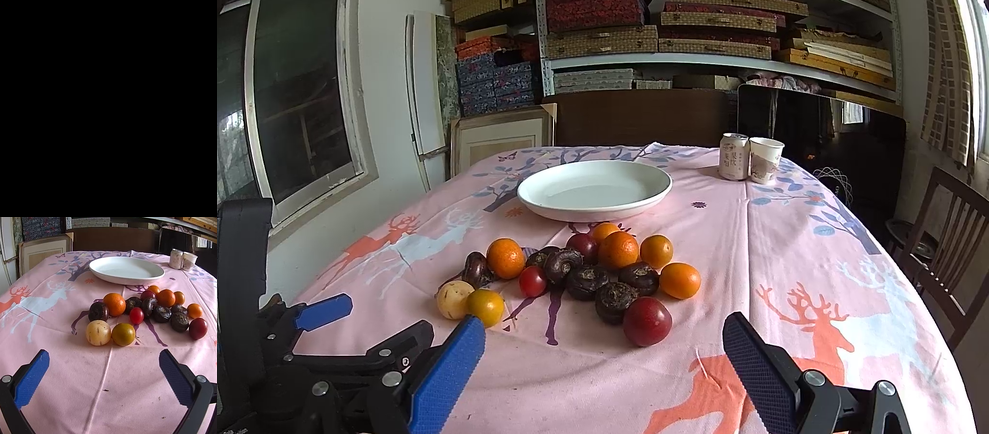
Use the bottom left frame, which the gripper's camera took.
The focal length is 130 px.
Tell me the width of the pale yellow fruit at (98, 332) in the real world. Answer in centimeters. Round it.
Something like 4 cm.
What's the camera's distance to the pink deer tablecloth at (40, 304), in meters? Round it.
Depth: 0.30 m.
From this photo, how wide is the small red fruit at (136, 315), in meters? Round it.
The small red fruit at (136, 315): about 0.03 m.
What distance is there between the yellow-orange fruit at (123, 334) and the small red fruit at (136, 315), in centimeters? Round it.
The distance is about 6 cm.
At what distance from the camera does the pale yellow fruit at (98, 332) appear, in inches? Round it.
I'd estimate 8 in.
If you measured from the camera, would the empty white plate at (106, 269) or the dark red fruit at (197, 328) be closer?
The dark red fruit.
